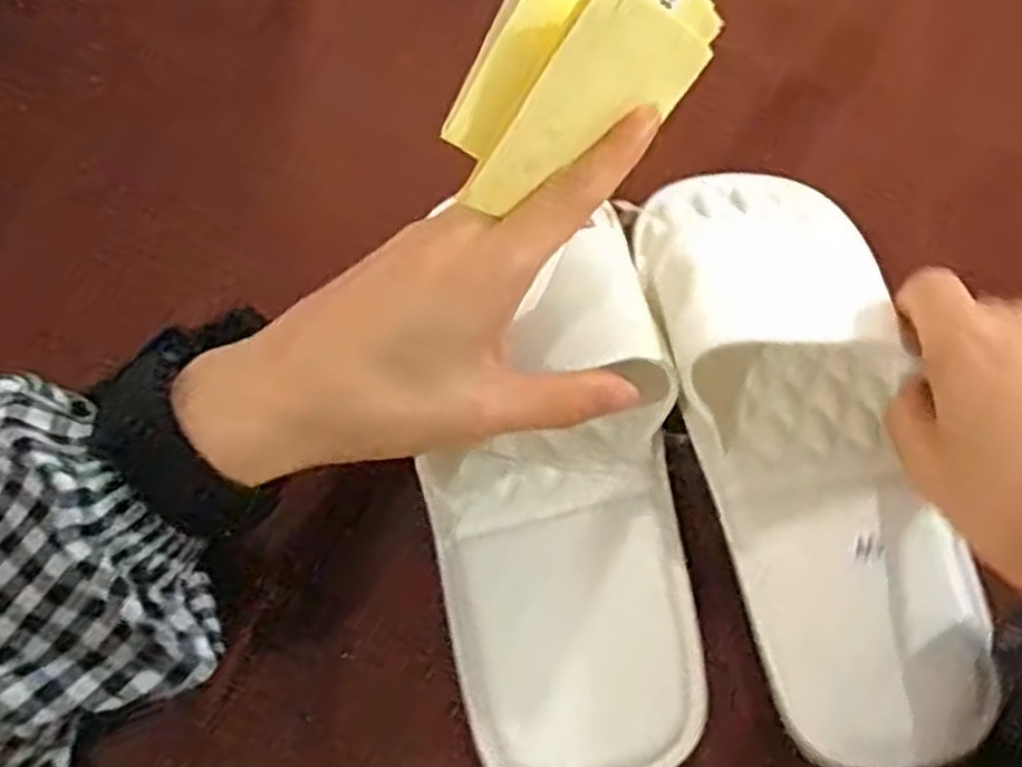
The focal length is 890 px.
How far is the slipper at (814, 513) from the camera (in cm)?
33.0
